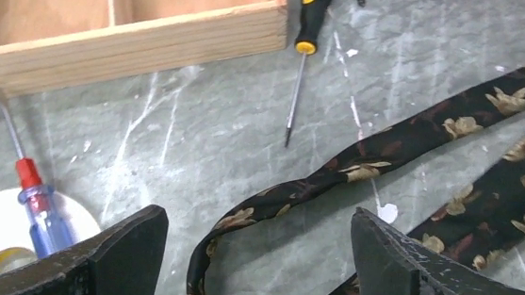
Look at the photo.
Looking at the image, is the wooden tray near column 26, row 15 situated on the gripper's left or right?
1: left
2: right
1
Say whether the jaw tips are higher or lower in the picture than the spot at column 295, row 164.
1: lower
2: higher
1
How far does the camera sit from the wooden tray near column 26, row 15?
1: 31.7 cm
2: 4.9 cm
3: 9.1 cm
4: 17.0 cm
1
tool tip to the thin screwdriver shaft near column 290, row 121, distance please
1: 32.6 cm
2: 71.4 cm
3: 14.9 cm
3
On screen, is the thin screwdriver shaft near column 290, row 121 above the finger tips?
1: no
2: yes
2
